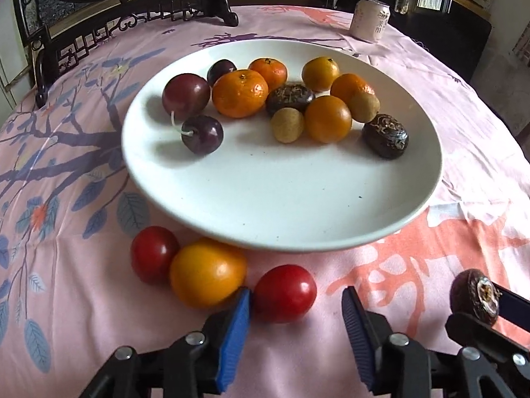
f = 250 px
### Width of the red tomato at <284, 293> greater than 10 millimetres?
yes

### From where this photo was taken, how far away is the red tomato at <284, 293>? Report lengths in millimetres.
114 millimetres

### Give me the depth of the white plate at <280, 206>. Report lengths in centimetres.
15.5 centimetres

